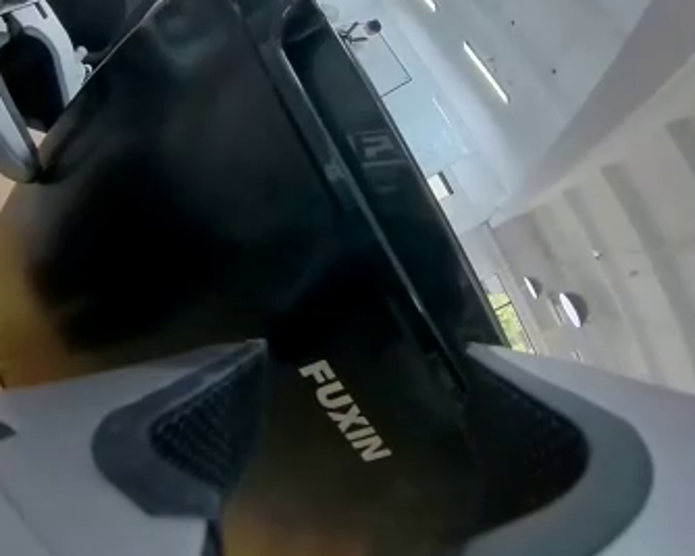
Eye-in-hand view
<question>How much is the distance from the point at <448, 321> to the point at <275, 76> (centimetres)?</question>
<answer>That's roughly 10.0 centimetres.</answer>
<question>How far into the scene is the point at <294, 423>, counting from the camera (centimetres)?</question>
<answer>Around 12.2 centimetres.</answer>
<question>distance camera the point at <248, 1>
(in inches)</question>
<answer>Maybe 3.3 inches.</answer>
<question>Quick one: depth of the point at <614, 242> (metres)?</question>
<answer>Around 3.915 metres.</answer>
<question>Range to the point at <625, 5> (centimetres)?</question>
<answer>That's 152.4 centimetres.</answer>
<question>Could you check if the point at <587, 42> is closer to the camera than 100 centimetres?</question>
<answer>no</answer>
